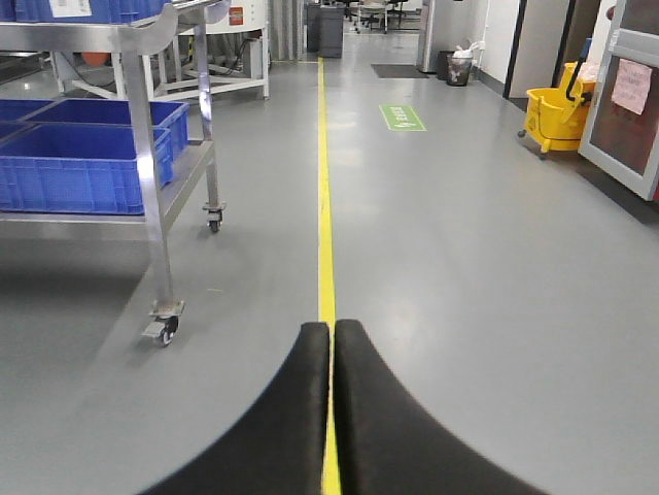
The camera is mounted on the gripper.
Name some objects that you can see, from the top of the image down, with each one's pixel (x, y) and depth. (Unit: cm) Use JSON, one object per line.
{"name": "metal rolling table", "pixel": [135, 41], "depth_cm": 118.2}
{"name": "blue plastic bin", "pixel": [10, 109], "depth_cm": 184.4}
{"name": "blue plastic bin", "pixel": [172, 117], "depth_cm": 179.5}
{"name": "green floor sign", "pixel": [397, 118], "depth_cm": 400.7}
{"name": "yellow mop bucket", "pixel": [556, 118], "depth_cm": 304.8}
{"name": "blue plastic bin", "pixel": [7, 130], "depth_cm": 165.5}
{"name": "gray metal cabinet", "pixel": [621, 137], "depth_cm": 260.5}
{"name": "blue plastic bin", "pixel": [50, 167], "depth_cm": 140.9}

